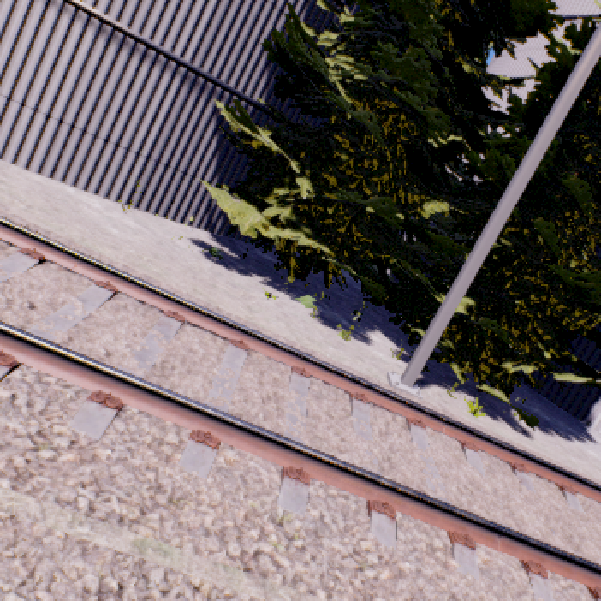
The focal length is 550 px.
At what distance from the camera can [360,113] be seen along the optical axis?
338 inches

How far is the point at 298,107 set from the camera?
11476 mm

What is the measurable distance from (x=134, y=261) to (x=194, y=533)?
16.9ft

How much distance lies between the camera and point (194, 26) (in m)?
9.78

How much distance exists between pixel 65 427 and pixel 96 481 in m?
0.48

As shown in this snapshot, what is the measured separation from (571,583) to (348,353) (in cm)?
457

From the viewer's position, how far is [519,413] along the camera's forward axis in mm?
9177

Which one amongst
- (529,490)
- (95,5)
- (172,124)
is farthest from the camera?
(172,124)

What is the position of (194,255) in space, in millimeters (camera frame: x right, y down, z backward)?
(-1737, -782, -9761)

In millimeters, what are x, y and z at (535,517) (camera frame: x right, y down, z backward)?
(2600, 2395, -5796)

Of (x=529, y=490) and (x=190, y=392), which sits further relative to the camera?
(x=529, y=490)

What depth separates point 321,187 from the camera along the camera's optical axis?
10840mm

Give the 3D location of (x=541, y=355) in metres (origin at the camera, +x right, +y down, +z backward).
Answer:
(4.85, 1.10, -10.39)

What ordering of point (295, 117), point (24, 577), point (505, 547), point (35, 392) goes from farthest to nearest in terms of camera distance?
point (295, 117) → point (505, 547) → point (35, 392) → point (24, 577)

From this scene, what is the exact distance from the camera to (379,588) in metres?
3.90

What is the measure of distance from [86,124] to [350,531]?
27.5 feet

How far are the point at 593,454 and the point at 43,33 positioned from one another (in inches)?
469

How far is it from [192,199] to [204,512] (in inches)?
329

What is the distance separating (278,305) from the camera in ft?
30.6

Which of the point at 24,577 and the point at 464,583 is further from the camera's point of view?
the point at 464,583

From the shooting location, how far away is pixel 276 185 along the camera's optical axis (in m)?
10.3

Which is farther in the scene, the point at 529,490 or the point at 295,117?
the point at 295,117

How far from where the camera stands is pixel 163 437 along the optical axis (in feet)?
14.1
